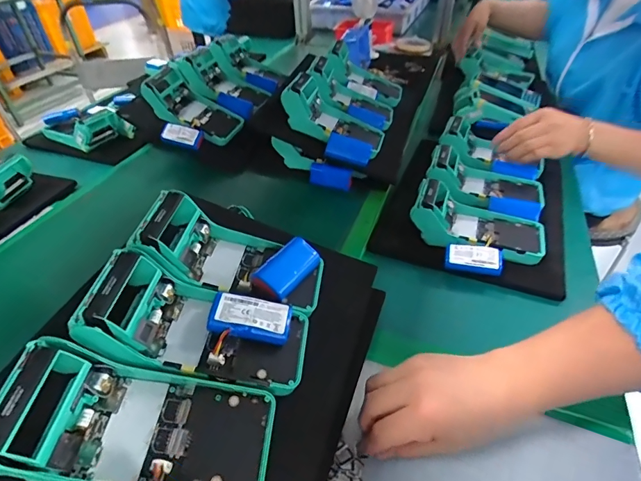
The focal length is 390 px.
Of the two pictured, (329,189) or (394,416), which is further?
(329,189)

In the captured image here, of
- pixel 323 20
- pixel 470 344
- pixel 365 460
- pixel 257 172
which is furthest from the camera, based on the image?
pixel 323 20

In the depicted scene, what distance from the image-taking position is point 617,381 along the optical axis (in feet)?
1.00

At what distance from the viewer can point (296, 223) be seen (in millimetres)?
712

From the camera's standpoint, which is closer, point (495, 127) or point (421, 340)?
point (421, 340)

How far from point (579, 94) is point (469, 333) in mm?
601

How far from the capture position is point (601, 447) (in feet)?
1.09

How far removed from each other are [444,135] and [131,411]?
600mm

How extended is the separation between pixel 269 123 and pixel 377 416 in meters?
0.45

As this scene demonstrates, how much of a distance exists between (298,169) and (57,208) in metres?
0.41

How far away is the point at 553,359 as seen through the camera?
0.32 meters

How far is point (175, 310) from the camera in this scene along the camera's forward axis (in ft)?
1.13

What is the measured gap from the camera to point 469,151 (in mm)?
671

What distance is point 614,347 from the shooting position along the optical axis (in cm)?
31.1

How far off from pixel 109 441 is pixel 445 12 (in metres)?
1.34

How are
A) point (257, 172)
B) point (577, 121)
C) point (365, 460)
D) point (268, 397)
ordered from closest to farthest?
point (268, 397)
point (365, 460)
point (577, 121)
point (257, 172)

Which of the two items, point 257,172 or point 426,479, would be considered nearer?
point 426,479

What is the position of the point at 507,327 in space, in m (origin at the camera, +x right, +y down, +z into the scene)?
(0.214, 0.099, 0.445)

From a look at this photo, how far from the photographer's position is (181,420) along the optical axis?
0.28m

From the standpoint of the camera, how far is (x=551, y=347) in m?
0.32

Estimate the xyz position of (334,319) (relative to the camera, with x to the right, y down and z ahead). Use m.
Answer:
(0.014, 0.081, 0.399)

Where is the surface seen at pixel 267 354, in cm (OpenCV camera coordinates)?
(-4.4, 9.5, 32.1)

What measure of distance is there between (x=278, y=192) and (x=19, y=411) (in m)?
0.52
